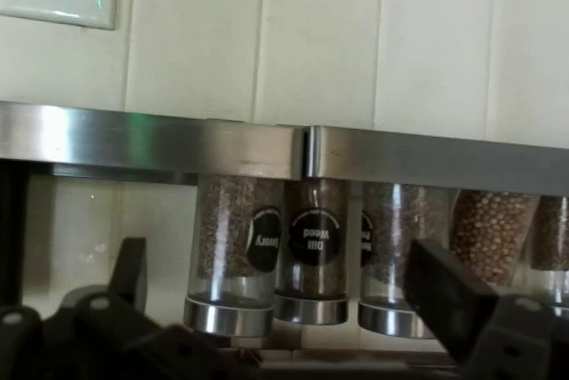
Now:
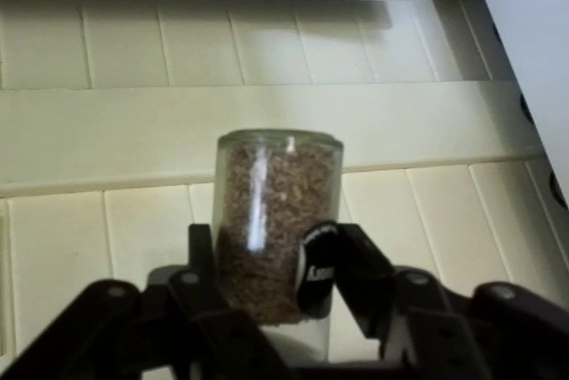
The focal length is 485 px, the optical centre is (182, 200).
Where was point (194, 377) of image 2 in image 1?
on the gripper
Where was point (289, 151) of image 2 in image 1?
moved
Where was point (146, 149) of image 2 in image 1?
out of view
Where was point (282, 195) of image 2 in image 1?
moved
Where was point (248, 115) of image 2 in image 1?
out of view
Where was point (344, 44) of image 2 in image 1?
out of view
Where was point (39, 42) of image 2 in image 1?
out of view
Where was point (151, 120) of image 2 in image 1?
out of view
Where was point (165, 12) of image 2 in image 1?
out of view
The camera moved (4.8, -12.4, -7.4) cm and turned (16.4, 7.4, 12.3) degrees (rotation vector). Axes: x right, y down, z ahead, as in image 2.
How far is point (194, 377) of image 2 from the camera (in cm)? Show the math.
Match in image 1: it moves with the camera, so can't triangulate
Depth by eye ~ 10.6 cm
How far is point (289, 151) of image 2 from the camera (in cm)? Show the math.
Match in image 1: it moved, so can't triangulate
Depth by eye ~ 14.7 cm
